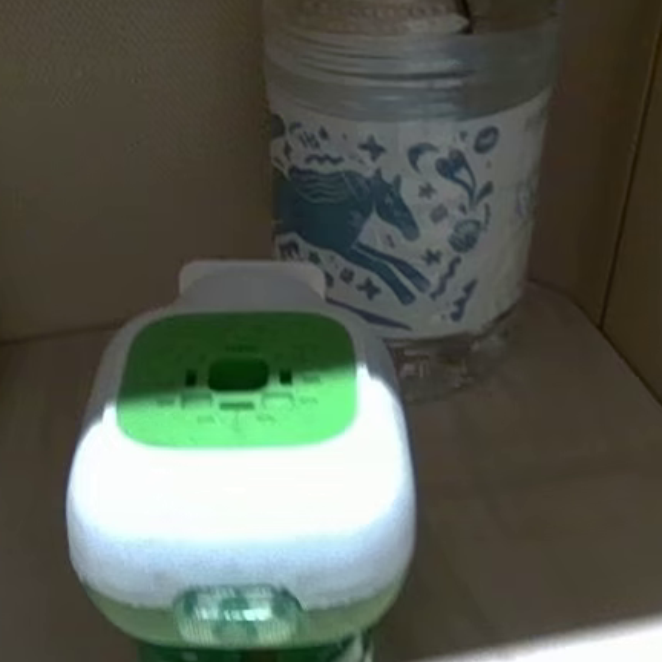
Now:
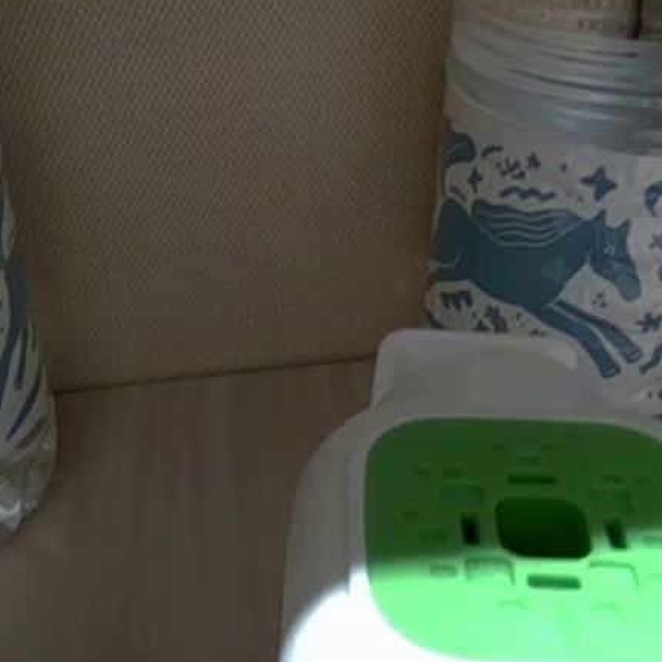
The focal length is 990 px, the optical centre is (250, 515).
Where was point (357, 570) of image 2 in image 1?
[110, 406]
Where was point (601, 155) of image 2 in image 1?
[372, 126]
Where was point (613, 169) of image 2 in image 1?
[381, 136]
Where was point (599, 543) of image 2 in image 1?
[273, 382]
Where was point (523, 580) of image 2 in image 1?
[216, 405]
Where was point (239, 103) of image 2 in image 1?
[107, 98]
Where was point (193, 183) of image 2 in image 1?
[77, 165]
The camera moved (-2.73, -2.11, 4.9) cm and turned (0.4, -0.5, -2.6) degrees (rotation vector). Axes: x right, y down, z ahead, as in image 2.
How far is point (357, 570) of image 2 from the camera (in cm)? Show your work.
Same point in image 1: (110, 406)
Lens distortion: small
Corrected for the turn = (110, 406) rotated by (-0.4, 0.5, 2.6) degrees = (124, 407)
Shift in x = 124 - 357 = -233 px
Pixels from centre = 124 - 250 = -126 px
Depth = (focal length * move right - pixels from centre * move ahead) / shift = (990 * (-2.73) - (-126) * 4.9) / (-233) = (-2702.7 - (-617.4)) / (-233) = -2085.3 / (-233) = 8.9 cm
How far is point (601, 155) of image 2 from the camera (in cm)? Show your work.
Same point in image 1: (372, 126)
Lens distortion: small
Corrected for the turn = (372, 126) rotated by (-0.4, 0.5, 2.6) degrees = (398, 140)
Shift in x = 398 - 601 = -203 px
Pixels from centre = 398 - 250 = 148 px
Depth = (focal length * move right - pixels from centre * move ahead) / shift = (990 * (-2.73) - 148 * 4.9) / (-203) = (-2702.7 - 725.2) / (-203) = -3427.9 / (-203) = 16.9 cm
